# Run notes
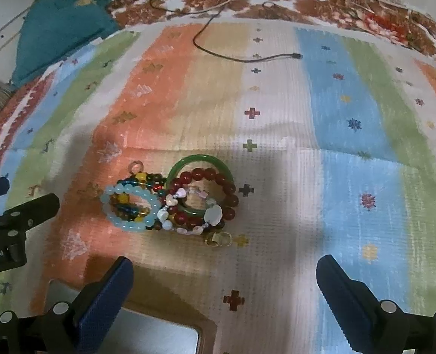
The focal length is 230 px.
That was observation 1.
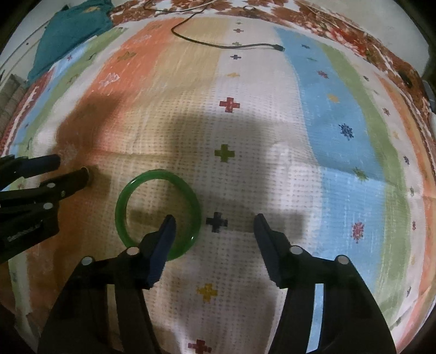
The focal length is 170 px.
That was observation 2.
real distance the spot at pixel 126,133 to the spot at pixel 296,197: 170 mm
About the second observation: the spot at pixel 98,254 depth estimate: 109 mm
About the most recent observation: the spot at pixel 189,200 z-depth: 125 mm
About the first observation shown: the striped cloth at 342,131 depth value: 267 mm
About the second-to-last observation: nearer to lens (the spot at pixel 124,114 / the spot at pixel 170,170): the spot at pixel 170,170
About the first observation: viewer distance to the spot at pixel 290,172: 245 mm
